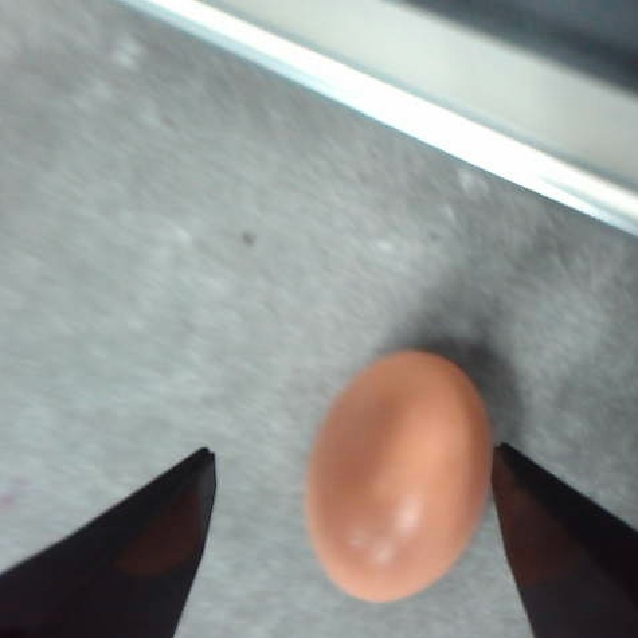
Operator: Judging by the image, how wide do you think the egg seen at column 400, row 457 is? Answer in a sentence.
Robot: To fit around the egg seen at column 400, row 457, the fingers should spread 42 millimetres.
